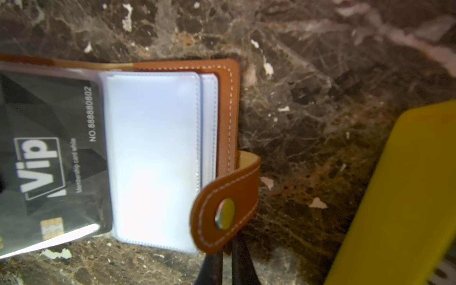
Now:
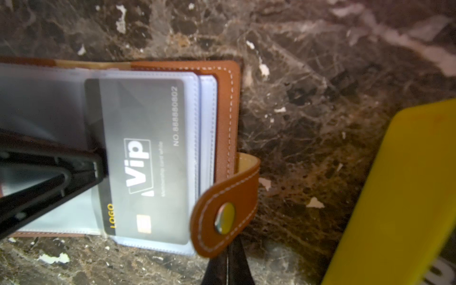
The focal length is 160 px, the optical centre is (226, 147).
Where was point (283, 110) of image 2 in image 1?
[287, 109]
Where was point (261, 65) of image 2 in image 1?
[265, 64]
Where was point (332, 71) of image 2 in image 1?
[337, 71]
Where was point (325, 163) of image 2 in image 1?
[329, 163]
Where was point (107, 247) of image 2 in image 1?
[109, 244]
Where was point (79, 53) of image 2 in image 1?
[85, 50]
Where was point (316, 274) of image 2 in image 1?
[318, 275]
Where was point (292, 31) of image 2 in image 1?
[297, 30]
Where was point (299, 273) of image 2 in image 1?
[300, 274]
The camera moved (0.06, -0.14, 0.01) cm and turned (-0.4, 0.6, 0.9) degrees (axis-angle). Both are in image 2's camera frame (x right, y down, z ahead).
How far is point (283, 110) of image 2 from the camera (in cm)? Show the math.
Same point in image 1: (287, 109)
Lens distortion: small
Without the rotation = (287, 109) rotated by (0.4, -0.6, -0.9) degrees = (285, 107)
Disparity in y = 107 - 110 = -3 px, too small to triangulate
Depth by eye ≈ 8.0 cm
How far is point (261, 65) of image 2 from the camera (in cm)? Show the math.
Same point in image 1: (265, 64)
Lens distortion: small
Without the rotation = (265, 64) rotated by (0.4, -0.6, -0.9) degrees = (262, 62)
Disparity in y = 62 - 65 = -3 px, too small to triangulate
Depth by eye ≈ 7.8 cm
